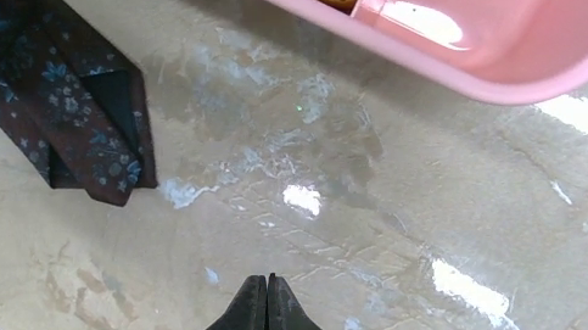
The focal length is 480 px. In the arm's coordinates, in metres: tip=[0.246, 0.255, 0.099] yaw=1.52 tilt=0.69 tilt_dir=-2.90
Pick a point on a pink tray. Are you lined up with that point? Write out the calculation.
Pink tray: at (509, 16)
Going straight down, the gripper lands at: (309, 227)
Gap right in the picture ≈ 0.078 m
Gap up in the picture ≈ 0.091 m
Picture right, in the arm's axes = (cos(yaw), sin(yaw)) = (cos(1.52), sin(1.52)) = (0.051, 0.999)
Picture up, in the arm's axes = (-sin(yaw), cos(yaw)) = (-0.999, 0.051)
Move = gap right * picture right + gap up * picture up = 0.078 * (0.051, 0.999) + 0.091 * (-0.999, 0.051) = (-0.087, 0.083) m
Target = tip + move = (0.246, 0.255) + (-0.087, 0.083) = (0.159, 0.338) m
Distance to move = sqrt((-0.087)^2 + 0.083^2) = 0.120 m
Lined up (within 0.02 m)? 0.120 >= 0.02, so no
